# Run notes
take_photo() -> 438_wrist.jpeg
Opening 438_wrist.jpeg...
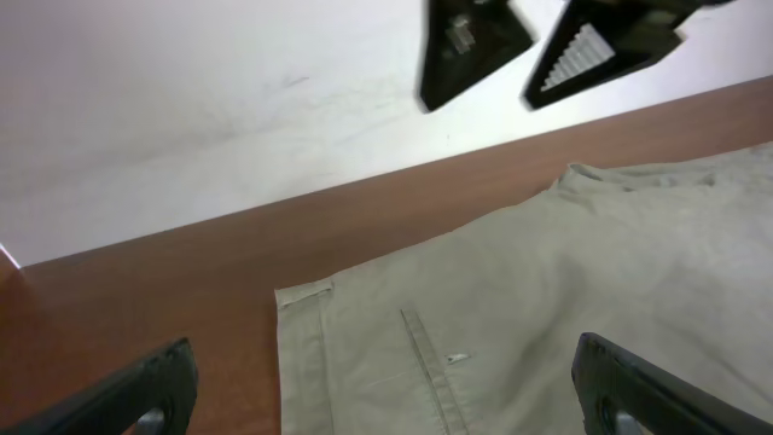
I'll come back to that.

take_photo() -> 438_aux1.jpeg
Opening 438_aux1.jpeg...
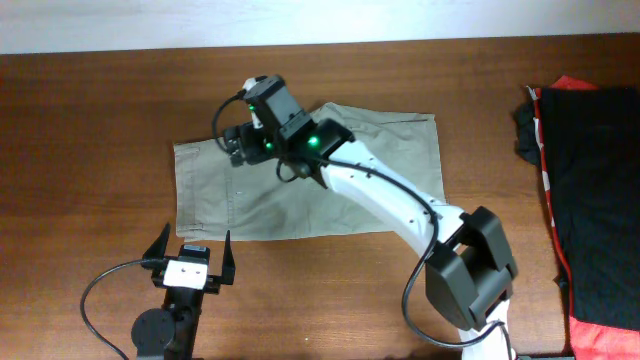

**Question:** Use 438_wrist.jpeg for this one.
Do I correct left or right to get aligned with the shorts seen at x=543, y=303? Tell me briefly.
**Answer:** My answer: right.

